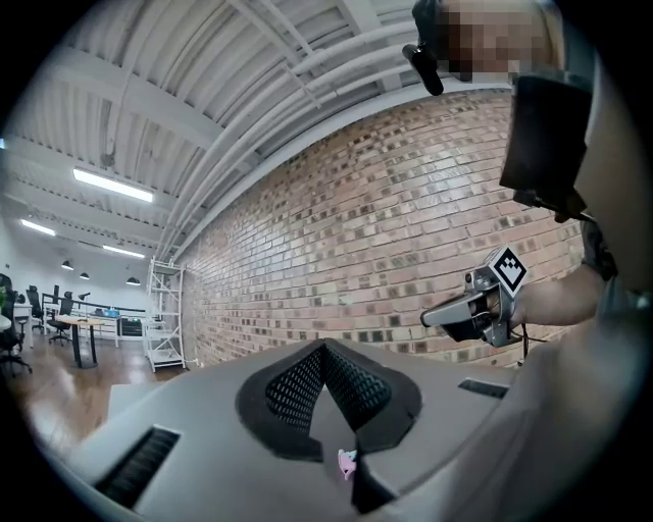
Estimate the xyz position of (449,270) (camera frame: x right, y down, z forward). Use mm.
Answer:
(491, 49, 520)

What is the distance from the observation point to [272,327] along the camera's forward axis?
0.91m

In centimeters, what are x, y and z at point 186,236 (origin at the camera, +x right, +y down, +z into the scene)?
(-329.6, -52.7, 284.4)

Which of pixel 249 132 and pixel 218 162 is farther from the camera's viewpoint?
pixel 218 162

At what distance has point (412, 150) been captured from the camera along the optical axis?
67.7 centimetres

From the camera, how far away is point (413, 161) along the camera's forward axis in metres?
0.67

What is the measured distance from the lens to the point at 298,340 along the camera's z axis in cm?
80.2

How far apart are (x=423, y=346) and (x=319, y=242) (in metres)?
0.71

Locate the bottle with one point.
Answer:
[347, 464]

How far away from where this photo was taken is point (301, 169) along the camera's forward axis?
108.4 centimetres

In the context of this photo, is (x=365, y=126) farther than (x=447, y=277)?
Yes

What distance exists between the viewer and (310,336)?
2.516ft

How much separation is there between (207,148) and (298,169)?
1082 mm

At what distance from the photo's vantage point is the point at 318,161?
3.305 ft

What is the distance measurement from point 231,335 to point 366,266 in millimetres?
1300

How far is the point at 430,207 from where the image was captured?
0.60 metres

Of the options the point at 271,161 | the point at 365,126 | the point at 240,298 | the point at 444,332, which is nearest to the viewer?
the point at 444,332

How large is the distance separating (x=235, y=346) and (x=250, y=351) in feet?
0.77
